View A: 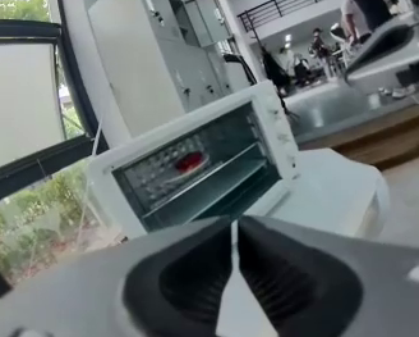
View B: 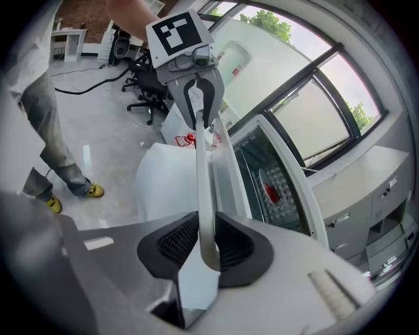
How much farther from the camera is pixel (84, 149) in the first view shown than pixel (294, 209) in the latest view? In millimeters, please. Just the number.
807
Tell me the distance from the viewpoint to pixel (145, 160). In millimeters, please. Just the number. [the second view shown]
270
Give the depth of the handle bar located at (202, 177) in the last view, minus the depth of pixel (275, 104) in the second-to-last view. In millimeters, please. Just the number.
-277
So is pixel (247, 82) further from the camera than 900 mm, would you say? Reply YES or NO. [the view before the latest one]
YES.
